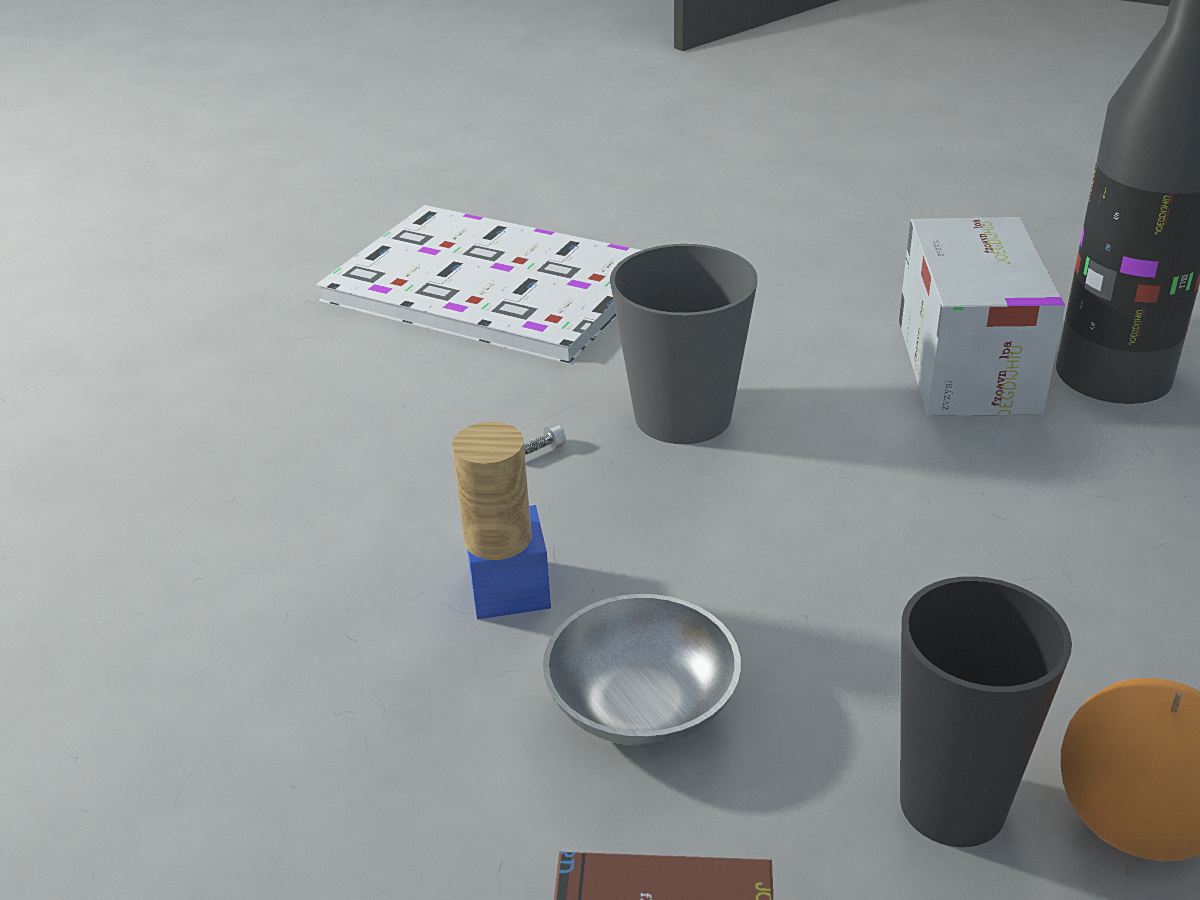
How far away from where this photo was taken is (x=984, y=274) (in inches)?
33.25

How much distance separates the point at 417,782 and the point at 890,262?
596 mm

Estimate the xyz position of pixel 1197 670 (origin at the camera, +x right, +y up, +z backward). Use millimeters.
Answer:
(305, -113, -673)

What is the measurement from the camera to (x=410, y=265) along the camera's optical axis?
1.026m

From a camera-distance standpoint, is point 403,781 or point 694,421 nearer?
point 403,781

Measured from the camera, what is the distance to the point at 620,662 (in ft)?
2.250

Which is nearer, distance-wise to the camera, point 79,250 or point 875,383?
point 875,383

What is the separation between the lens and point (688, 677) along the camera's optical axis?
0.675 m

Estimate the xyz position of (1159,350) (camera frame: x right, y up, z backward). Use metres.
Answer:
(0.358, 0.064, -0.844)

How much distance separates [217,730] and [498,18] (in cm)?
110.0

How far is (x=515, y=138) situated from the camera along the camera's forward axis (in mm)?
1259

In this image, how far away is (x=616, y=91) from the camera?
4.423 ft

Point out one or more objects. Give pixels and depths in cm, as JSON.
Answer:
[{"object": "box", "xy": [979, 317], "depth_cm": 81.8}, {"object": "cup", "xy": [968, 722], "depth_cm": 53.4}]

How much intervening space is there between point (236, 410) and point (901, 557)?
1.485 ft

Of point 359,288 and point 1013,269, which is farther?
point 359,288

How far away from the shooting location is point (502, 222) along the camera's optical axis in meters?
1.081

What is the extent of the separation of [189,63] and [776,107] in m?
0.655

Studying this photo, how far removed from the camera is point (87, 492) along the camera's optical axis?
82.8 centimetres
